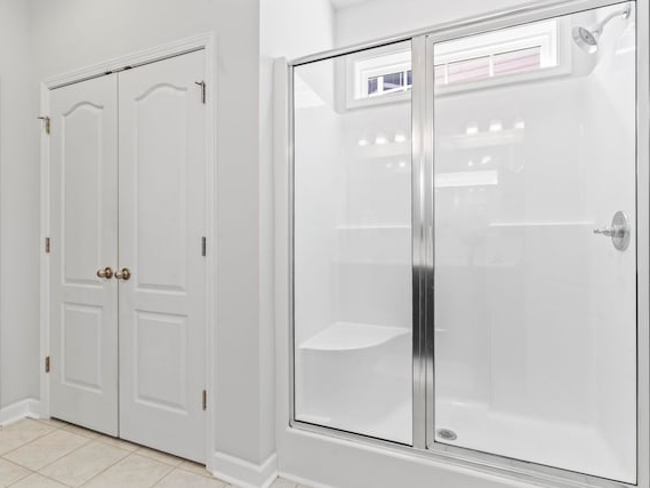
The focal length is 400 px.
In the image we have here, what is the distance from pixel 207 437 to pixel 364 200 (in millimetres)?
1525

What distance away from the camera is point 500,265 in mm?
2232

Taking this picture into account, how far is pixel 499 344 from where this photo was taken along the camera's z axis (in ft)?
7.32

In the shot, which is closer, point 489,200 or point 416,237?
point 416,237

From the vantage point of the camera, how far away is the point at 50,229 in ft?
8.04

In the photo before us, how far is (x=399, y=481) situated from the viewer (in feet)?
5.58

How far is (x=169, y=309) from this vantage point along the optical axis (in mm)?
2060

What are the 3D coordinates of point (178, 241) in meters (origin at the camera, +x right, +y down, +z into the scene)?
(-0.76, -0.01, 2.03)

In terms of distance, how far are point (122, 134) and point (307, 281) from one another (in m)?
1.31

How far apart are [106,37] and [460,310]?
250 centimetres

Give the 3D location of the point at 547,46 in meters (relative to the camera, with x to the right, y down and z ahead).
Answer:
(1.03, -0.92, 1.88)

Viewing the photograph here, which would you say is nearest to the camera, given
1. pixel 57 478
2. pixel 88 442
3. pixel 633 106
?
pixel 633 106

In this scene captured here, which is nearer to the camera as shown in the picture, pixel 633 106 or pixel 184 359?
pixel 633 106

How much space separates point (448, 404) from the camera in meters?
1.92

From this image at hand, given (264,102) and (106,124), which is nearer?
(264,102)

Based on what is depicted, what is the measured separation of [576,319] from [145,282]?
7.22 feet

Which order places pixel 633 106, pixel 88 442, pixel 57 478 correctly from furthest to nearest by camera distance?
pixel 88 442
pixel 57 478
pixel 633 106

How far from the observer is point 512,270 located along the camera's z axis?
7.29 ft

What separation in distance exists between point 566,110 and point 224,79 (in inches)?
67.7

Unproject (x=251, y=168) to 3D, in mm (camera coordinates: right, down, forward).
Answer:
(-343, -353, 1851)

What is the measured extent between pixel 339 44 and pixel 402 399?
2525 mm

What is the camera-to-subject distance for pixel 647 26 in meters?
1.44

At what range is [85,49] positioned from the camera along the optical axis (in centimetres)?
230
